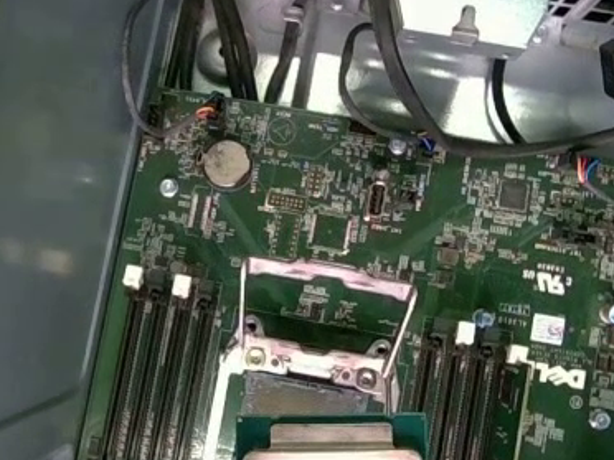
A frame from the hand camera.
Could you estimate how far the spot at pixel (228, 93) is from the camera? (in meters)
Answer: roughly 0.303 metres
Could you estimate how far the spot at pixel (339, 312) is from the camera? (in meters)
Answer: roughly 0.278 metres
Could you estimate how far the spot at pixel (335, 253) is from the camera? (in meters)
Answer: roughly 0.280 metres
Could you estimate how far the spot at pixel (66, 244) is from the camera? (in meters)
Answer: roughly 0.227 metres
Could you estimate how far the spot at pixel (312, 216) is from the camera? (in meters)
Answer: roughly 0.281 metres
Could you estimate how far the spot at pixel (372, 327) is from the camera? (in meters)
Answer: roughly 0.277 metres
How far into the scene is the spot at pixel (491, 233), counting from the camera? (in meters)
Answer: roughly 0.280 metres
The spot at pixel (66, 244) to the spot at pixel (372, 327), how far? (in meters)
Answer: roughly 0.128 metres
